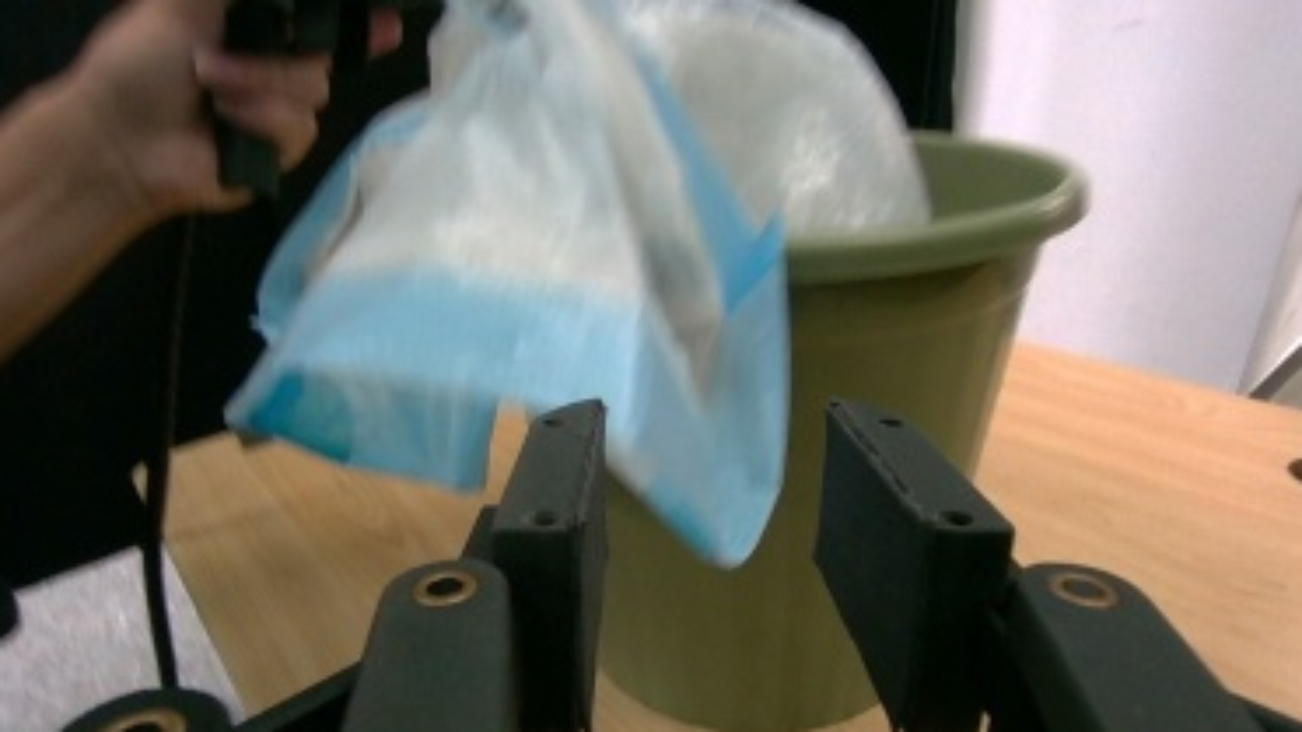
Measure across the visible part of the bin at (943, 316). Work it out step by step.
True size ≈ 26.5 cm
Edge pixels: (686, 724), (940, 135)
Size in the image = √((940 - 686)² + (724 - 135)²) = 641 px
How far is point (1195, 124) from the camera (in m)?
1.52
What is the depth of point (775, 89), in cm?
22.8
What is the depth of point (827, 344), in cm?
21.1
